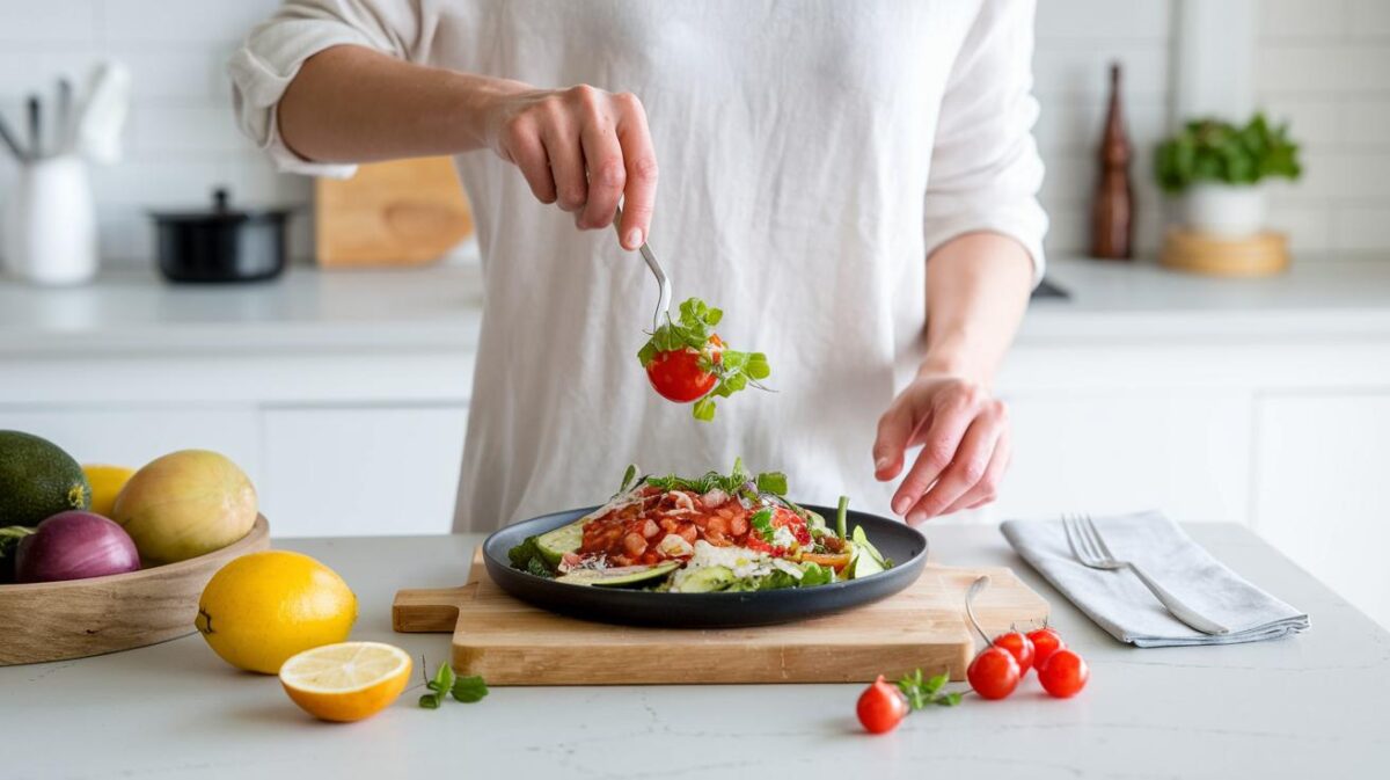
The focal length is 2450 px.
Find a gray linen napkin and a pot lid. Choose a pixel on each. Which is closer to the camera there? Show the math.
Gray linen napkin: pixel (1160, 565), depth ~ 163.1 cm
Pot lid: pixel (220, 211), depth ~ 273.9 cm
Depths: 163.1 < 273.9
Closer: gray linen napkin
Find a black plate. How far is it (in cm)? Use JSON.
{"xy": [708, 606], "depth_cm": 143.3}
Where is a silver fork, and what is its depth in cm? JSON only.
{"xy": [1106, 561], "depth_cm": 162.6}
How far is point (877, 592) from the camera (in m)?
1.474
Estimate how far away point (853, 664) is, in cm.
142.7
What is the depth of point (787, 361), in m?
1.791
